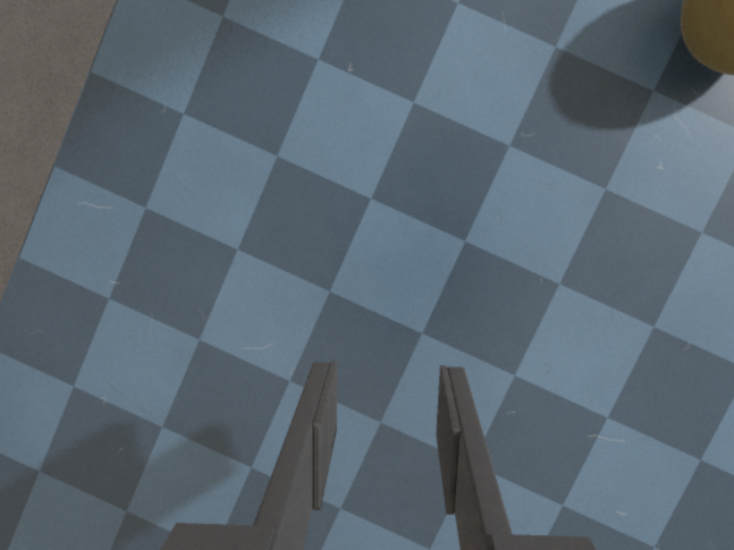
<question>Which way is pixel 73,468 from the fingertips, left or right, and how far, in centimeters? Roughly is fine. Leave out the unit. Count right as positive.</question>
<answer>-13</answer>
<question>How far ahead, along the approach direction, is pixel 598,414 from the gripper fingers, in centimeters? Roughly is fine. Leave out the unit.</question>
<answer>5</answer>
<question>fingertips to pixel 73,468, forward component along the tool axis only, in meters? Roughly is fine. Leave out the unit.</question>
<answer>0.06</answer>
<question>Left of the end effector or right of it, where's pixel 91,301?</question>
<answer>left</answer>
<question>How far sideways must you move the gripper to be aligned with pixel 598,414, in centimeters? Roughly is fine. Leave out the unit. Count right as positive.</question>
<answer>+8</answer>
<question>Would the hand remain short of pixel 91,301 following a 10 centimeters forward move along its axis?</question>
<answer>No.</answer>
